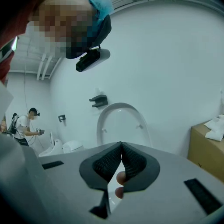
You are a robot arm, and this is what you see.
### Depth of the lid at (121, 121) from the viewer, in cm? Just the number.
43.6

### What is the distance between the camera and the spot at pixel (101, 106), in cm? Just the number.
73.5

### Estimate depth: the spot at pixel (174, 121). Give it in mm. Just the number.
390

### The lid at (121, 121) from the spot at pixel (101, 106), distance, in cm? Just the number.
36.8

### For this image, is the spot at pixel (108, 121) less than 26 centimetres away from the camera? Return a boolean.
false

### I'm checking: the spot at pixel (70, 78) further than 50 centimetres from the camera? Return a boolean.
true

